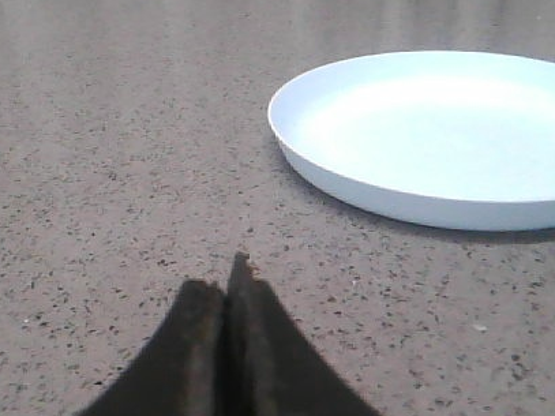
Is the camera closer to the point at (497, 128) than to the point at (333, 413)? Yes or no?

No

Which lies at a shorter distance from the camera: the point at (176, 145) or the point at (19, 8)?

The point at (176, 145) is nearer.

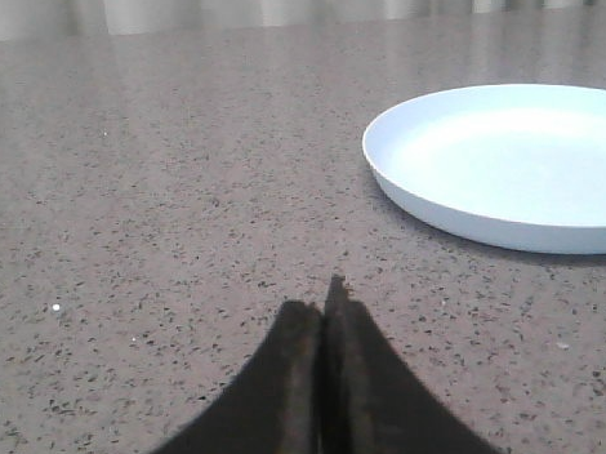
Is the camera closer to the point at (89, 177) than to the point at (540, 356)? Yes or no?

No

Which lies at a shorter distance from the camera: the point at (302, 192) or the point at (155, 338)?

The point at (155, 338) is nearer.

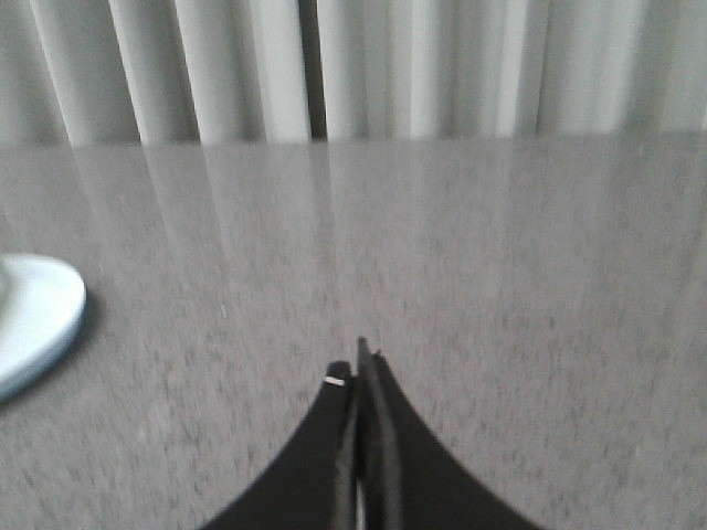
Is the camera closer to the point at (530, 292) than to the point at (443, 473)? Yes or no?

No

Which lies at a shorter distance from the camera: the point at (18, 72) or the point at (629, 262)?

The point at (629, 262) is nearer.

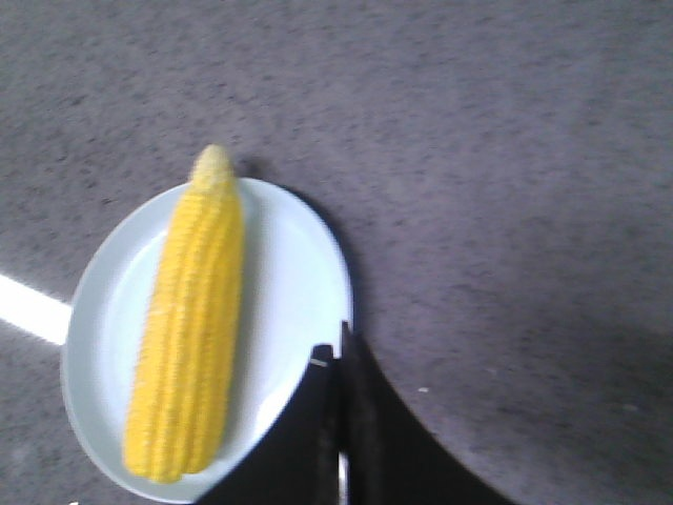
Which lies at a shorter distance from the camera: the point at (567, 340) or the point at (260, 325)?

The point at (567, 340) is nearer.

